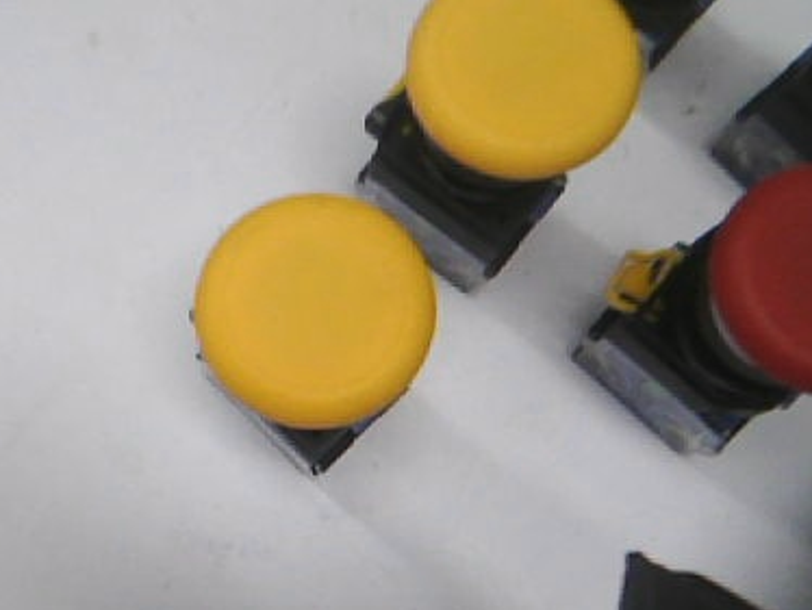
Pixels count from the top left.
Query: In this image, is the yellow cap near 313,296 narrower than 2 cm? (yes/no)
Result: no
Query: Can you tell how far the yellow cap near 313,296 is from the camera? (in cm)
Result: 16.6
